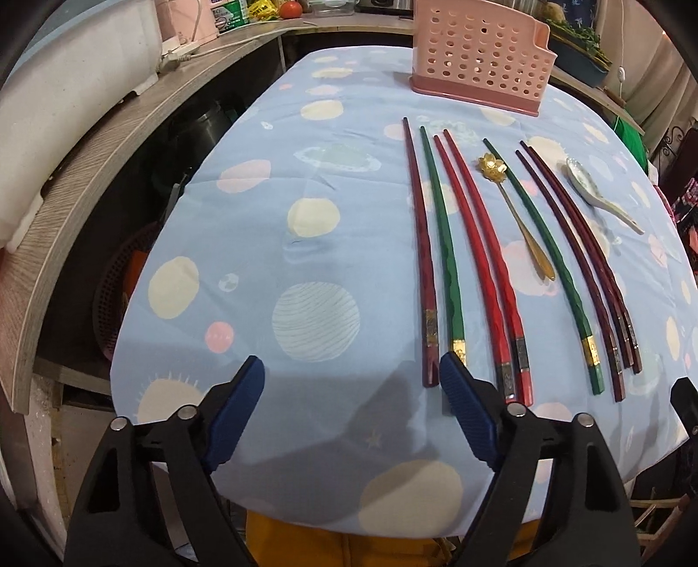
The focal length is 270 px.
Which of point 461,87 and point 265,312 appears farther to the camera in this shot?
point 461,87

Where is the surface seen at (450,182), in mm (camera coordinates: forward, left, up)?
(187, -78, 78)

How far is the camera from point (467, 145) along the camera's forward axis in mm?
210

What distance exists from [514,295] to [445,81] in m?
0.275

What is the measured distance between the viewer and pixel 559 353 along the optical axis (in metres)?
0.124

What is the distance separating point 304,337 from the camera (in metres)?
0.140

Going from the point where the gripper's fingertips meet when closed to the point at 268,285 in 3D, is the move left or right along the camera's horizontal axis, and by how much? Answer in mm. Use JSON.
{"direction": "left", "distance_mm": 48}

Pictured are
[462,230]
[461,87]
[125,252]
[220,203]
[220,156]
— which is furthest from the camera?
[125,252]

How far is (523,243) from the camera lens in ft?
0.526

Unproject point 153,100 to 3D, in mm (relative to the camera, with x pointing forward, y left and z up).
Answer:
(189, 224, 208)

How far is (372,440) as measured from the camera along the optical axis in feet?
0.375

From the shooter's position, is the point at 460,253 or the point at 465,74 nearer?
the point at 460,253

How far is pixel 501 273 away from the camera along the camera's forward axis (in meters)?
0.148

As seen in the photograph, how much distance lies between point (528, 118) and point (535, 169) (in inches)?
4.72

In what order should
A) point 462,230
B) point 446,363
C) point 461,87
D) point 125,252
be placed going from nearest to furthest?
point 446,363
point 462,230
point 461,87
point 125,252

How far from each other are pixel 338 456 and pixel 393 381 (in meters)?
0.047

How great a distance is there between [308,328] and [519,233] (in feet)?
0.522

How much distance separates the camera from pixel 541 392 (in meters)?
0.116

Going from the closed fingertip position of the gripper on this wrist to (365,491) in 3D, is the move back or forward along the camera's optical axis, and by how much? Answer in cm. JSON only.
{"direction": "back", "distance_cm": 2.8}

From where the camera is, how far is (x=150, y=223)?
0.430 metres

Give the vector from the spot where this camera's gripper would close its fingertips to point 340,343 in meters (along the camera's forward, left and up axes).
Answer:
(0.007, 0.005, 0.003)

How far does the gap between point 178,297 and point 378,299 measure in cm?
13.0

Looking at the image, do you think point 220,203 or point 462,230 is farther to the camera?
point 220,203

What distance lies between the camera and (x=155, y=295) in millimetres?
154

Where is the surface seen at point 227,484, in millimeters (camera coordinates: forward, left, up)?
(103, 66, -109)

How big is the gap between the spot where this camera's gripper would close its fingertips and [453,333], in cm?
5.6

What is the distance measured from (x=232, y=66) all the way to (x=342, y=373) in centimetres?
62.7
